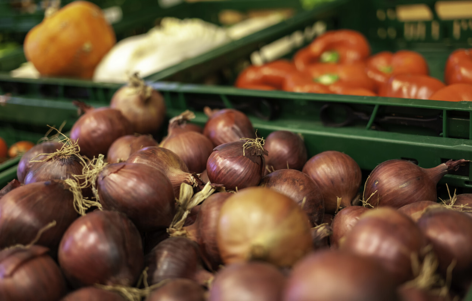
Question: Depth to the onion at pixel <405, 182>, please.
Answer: 470 mm

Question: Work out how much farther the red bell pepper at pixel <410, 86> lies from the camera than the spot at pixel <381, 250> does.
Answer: 307 mm

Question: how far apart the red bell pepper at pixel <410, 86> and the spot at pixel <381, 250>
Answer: 358 mm

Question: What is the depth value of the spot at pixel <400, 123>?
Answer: 539 mm

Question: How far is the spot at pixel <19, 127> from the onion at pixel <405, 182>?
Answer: 622 mm

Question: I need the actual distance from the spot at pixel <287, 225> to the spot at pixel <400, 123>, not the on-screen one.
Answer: 226 mm

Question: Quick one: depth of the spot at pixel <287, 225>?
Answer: 368 mm

